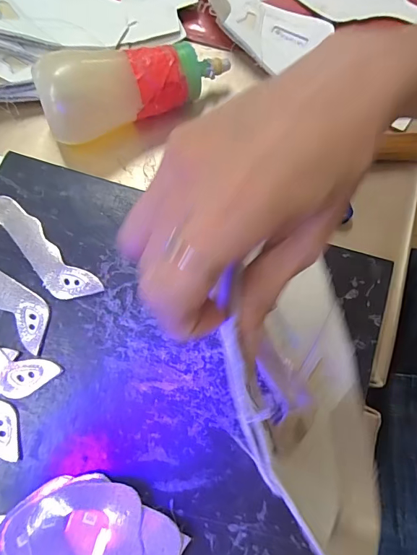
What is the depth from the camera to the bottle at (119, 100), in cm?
32.8
